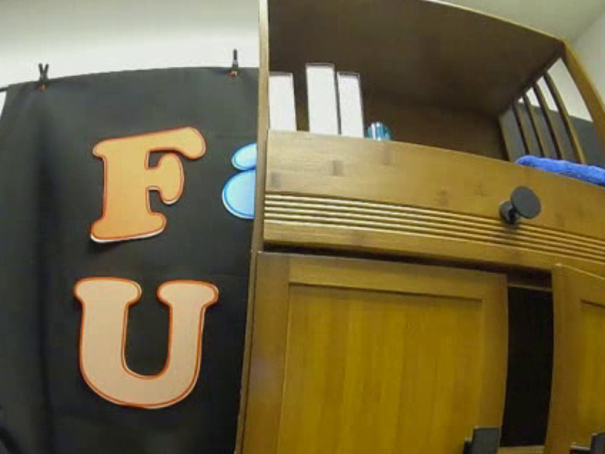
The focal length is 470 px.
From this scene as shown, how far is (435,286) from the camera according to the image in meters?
0.46

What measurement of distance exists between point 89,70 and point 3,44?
43.1cm

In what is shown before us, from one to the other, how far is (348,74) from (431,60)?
31.4 centimetres

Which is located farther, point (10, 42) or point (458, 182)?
point (10, 42)

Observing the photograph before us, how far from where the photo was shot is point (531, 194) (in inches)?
18.40

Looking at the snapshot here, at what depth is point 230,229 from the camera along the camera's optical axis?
1041 mm

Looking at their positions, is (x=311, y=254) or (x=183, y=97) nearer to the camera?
(x=311, y=254)

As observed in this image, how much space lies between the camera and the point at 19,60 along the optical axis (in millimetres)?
1218

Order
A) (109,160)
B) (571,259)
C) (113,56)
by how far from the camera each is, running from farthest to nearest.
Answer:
(113,56) > (109,160) > (571,259)

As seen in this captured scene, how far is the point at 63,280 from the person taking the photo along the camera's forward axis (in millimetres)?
951

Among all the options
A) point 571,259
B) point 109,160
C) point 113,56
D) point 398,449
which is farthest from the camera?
point 113,56

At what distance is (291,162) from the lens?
1.602ft

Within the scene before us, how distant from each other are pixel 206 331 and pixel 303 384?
597 mm

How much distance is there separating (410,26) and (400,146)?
1.396 feet

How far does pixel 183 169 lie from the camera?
1.08 meters

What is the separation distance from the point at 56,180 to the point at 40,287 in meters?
0.32

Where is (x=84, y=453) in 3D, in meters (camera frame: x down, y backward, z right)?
(0.586, -0.842, -0.490)

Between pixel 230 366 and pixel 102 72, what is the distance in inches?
39.44

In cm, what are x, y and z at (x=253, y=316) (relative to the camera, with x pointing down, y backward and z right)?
(9.7, -43.1, -4.7)

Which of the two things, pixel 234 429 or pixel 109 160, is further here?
pixel 109 160

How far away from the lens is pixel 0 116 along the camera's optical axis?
41.00 inches

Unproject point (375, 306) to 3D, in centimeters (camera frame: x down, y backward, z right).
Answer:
(8.6, -44.6, 7.5)

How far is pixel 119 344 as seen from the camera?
92.0cm
